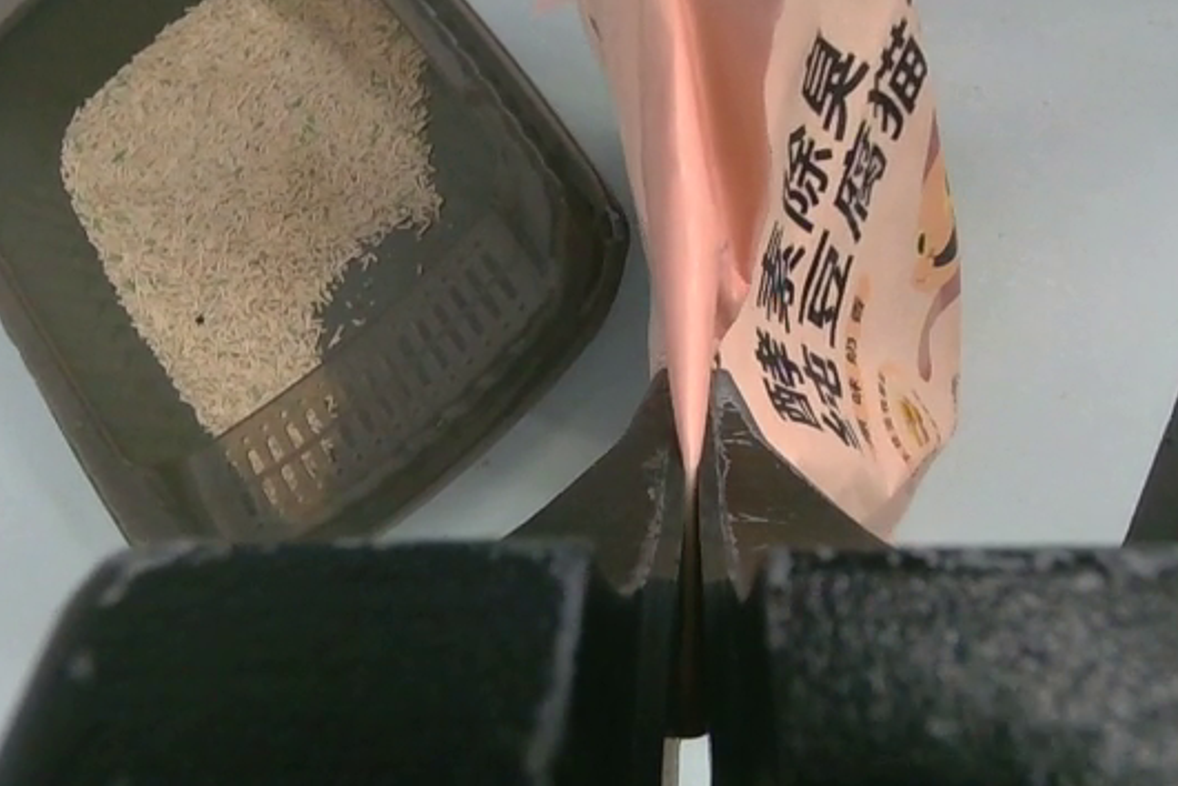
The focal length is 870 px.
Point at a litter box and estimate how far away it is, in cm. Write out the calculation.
Location: (482, 307)
Opposite edges: (19, 348), (477, 20)
Size in the image = sqrt((477 - 19)^2 + (348 - 20)^2) = 563 px
True size: about 25.3 cm
Distance from the camera = focal length * true size / size in the image = 870 * 25.3 / 563 = 39.1 cm
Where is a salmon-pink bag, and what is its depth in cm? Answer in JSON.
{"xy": [748, 9], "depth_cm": 12.4}
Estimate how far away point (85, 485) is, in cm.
45.7
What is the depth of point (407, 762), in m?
0.030
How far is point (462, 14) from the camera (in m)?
0.413
